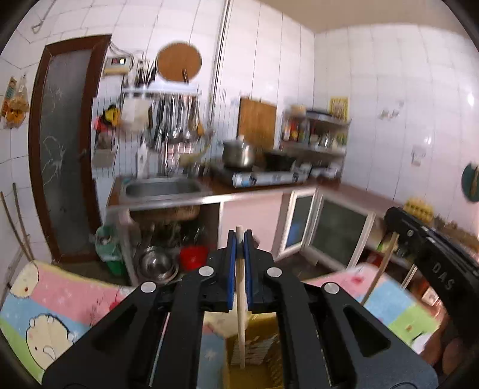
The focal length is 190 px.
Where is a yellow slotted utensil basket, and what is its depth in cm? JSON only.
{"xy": [254, 347], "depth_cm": 17.2}
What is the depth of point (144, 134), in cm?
116.6
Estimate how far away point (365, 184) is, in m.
1.603
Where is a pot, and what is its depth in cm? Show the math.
Location: (239, 154)
Opposite edges: (222, 154), (254, 154)
Size in pixels = 254 - 222 = 32 px
Physical size ≈ 22.4 cm
Depth = focal length * physical size / size in pixels = 190 * 22.4 / 32 = 133.0 cm
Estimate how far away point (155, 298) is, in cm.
5.8
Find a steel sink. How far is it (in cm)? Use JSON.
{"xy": [161, 188], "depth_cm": 103.6}
